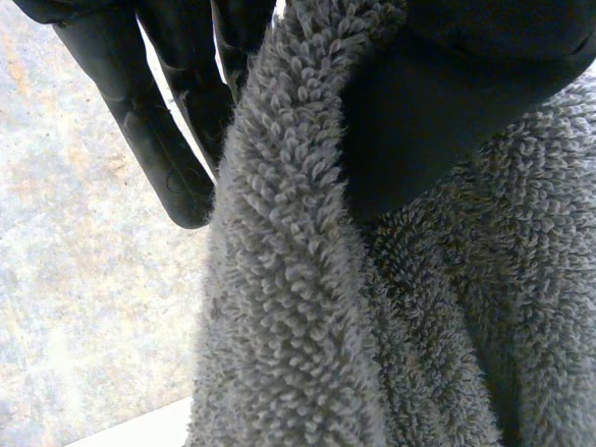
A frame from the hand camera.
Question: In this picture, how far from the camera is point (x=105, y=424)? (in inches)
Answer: 25.8 inches

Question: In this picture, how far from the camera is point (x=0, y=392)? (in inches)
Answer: 24.7 inches

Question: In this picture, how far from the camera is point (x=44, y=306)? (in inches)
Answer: 25.2 inches

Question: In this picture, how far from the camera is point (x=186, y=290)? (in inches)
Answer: 26.9 inches

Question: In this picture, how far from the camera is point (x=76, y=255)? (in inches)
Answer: 25.5 inches

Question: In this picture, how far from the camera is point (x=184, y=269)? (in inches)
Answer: 26.8 inches

